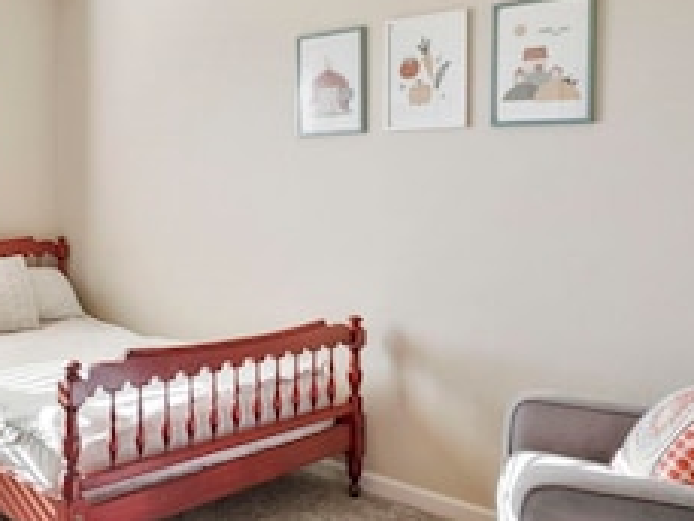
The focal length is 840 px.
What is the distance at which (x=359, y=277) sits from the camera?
11.3 ft

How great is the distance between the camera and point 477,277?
126 inches

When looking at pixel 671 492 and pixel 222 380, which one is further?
pixel 222 380

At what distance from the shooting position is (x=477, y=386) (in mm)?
3244

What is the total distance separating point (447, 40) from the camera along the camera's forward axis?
10.4 feet

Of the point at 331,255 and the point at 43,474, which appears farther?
the point at 331,255

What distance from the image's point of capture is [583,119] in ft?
9.74

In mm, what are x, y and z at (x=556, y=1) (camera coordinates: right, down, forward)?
(634, -851, 2962)

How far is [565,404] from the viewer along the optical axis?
270cm

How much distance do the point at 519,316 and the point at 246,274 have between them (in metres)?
1.17

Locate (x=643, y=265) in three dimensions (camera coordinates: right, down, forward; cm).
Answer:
(85, 0, 294)

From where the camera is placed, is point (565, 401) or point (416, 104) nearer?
point (565, 401)

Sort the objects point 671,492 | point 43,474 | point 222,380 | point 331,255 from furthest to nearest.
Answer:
point 331,255 → point 222,380 → point 43,474 → point 671,492

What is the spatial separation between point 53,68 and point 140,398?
2644mm

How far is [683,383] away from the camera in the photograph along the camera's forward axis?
291 cm

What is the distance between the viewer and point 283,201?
11.8 feet

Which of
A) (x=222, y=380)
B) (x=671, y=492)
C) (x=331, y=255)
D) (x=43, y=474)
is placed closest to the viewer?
(x=671, y=492)

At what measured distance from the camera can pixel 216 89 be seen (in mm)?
3747

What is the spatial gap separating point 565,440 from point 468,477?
0.70 metres

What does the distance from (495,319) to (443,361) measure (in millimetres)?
257

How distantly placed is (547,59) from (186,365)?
155cm

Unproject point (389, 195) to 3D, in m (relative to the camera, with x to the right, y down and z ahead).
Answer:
(0.13, -0.26, 3.35)

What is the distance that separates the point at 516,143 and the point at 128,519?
70.5 inches
